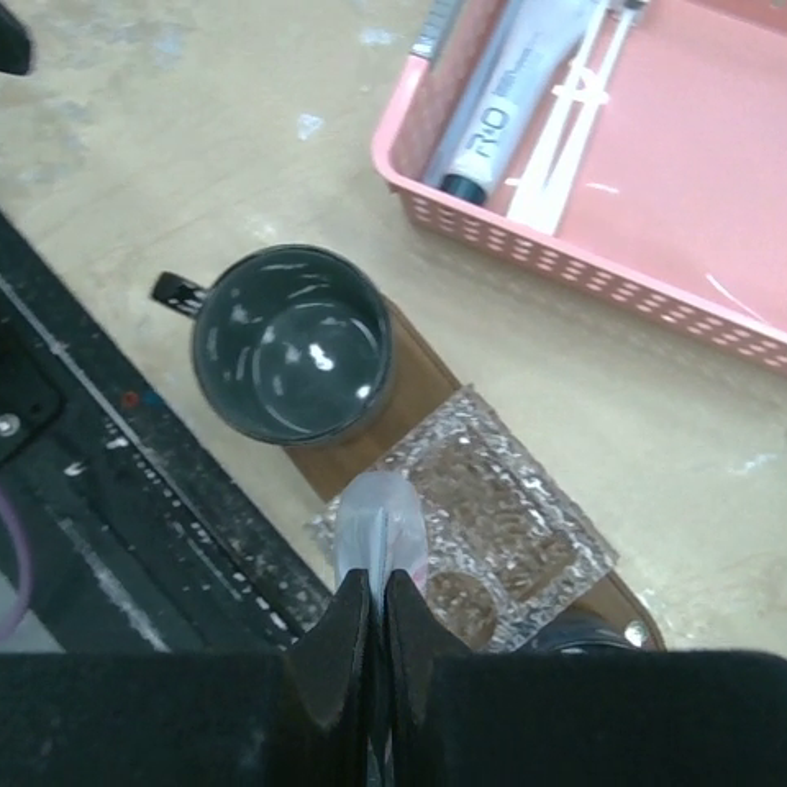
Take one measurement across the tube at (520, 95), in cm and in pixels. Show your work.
Actual size ≈ 3.1 cm
Edge pixels: (490, 79), (537, 105)
Apparent size = √((537 - 490)² + (105 - 79)²) = 54 px
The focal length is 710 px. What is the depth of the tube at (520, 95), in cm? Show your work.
Depth = focal length × actual size / apparent size = 710 × 3.1 / 54 = 40.8 cm
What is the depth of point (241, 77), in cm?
44.9
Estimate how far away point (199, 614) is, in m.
0.420
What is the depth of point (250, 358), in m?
0.382
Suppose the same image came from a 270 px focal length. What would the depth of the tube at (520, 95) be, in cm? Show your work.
Depth = focal length × actual size / apparent size = 270 × 3.1 / 54 = 15.5 cm
